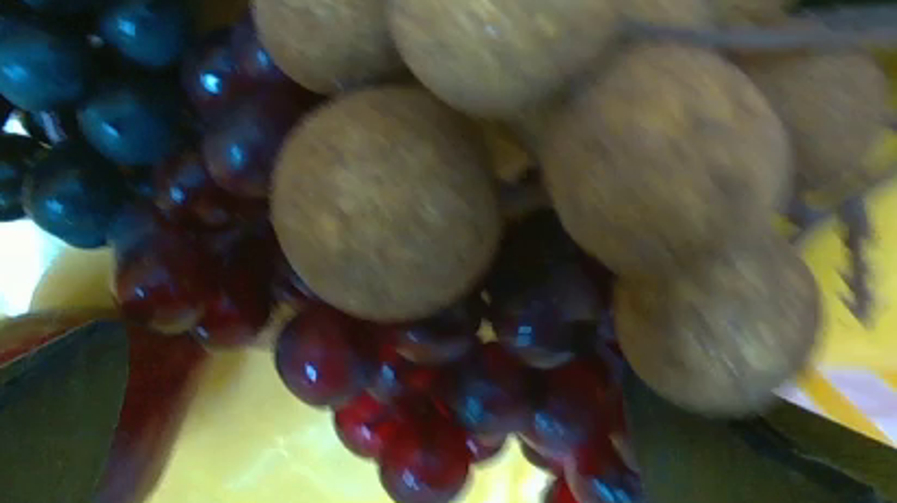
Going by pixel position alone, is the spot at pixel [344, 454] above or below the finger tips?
below
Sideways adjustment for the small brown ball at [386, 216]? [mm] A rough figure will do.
4 millimeters right
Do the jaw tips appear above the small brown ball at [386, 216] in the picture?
no
